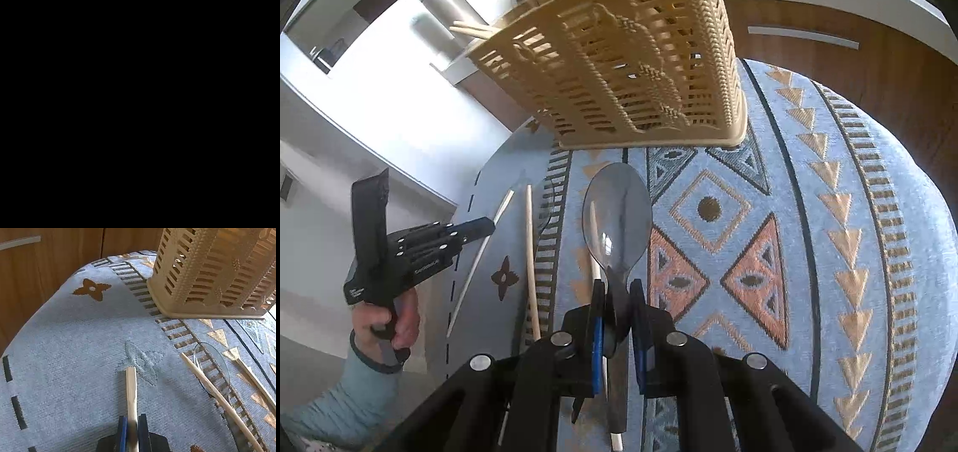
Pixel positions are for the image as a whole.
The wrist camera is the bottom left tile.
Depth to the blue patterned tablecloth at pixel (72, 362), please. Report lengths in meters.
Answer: Somewhere near 0.142m.
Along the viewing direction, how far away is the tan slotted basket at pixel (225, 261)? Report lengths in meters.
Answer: About 0.145m from the camera.
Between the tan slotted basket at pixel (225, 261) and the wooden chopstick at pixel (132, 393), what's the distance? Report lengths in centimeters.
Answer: ~13.8cm
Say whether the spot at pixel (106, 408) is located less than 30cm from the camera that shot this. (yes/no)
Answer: Yes.
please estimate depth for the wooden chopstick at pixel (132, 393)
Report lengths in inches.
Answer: Close to 5.2in.
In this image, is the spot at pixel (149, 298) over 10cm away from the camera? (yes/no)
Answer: Yes.
